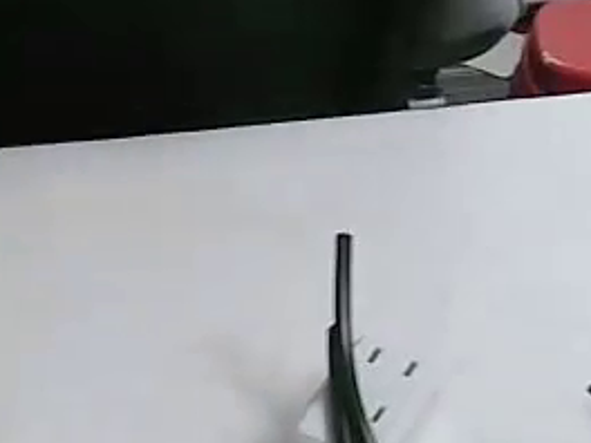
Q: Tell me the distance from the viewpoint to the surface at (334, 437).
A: 28.8cm
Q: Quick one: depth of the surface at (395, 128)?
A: 49.5cm
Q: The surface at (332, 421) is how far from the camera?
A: 29.2cm
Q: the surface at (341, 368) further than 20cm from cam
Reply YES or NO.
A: YES
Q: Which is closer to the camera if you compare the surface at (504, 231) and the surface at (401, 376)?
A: The surface at (401, 376)
